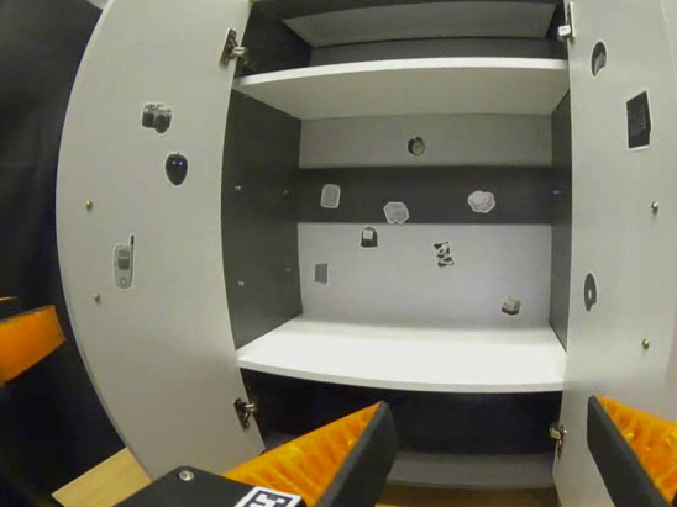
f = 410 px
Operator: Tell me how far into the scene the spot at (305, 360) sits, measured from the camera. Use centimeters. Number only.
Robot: 58.3
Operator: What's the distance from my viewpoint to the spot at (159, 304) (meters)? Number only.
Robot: 0.452
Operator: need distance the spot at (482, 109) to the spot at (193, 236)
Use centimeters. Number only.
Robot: 55.7
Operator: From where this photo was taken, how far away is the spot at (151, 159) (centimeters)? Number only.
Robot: 42.9
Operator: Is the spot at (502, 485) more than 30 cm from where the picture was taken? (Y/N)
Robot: Y.
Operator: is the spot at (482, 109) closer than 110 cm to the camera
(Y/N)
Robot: Y.
